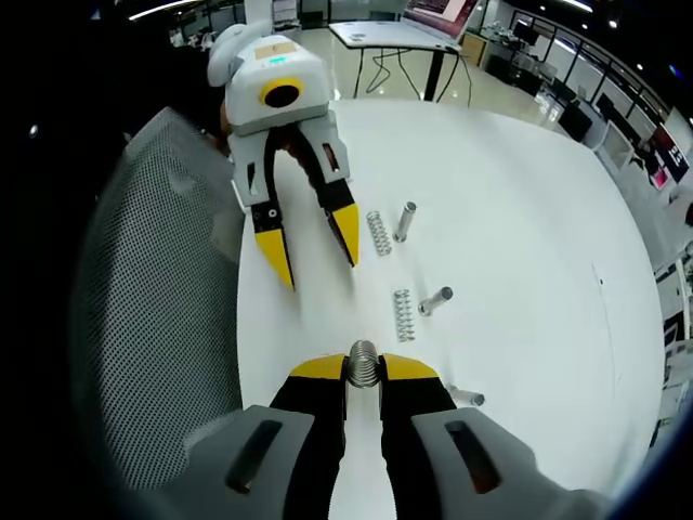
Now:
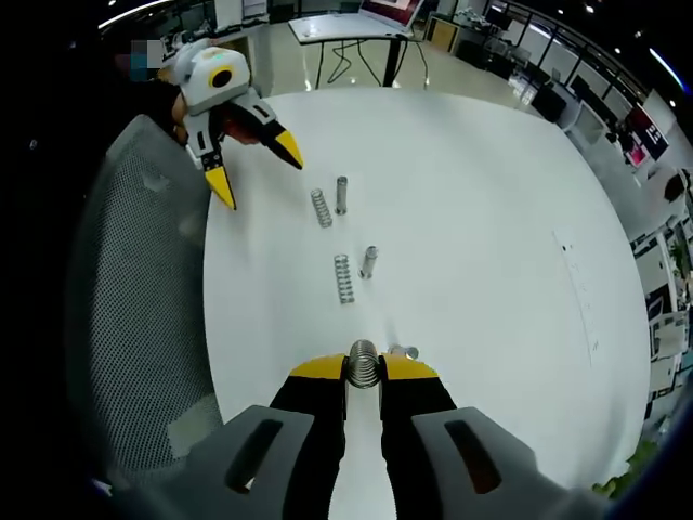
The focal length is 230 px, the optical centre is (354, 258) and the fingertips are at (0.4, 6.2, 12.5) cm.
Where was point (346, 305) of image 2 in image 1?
[405, 343]
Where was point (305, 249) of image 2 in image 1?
[361, 278]
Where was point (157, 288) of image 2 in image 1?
[181, 297]
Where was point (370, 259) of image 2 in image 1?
[441, 300]
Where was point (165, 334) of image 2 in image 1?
[190, 343]
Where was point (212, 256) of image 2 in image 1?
[249, 273]
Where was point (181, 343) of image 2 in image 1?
[208, 356]
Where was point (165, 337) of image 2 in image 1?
[189, 347]
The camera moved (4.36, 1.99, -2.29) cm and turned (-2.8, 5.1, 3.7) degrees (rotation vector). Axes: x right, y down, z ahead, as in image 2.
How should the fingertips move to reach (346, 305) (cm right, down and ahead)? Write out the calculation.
In image 1: (405, 343)
Lens distortion: too large to triangulate
Estimated depth ~ 24.2 cm
Right of the camera ~ -0.8 cm
Down from the camera ~ 5.1 cm
Offset = (right, down, depth) - fingertips = (-0.8, 5.1, 24.2) - (0.4, 6.2, 12.5) = (-1.2, -1.1, 11.7) cm
Between the fingers? no
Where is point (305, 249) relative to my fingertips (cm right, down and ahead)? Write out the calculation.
In image 1: (361, 278)
Lens distortion: small
Without the rotation = (361, 278) rotated by (2.8, -5.1, -3.7) degrees = (341, 267)
Shift in x = 341 - 305 = 36 px
Pixels from centre = 341 - 354 = -13 px
Depth = (focal length * move right - pixels from centre * move ahead) / shift = (230 * 4.36 - (-13) * (-2.29)) / 36 = (1002.8 - 29.77) / 36 = 973.03 / 36 = 27.0 cm
Right of the camera = (x - centre x) * depth / focal length = (305 - 354) * 27.0 / 230 = -5.8 cm
Down from the camera = (y - centre y) * depth / focal length = (249 - 258) * 27.0 / 230 = -1.1 cm
Offset = (right, down, depth) - fingertips = (-5.8, -1.1, 27.0) - (0.4, 6.2, 12.5) = (-6.2, -7.3, 14.5) cm
Between the fingers? no
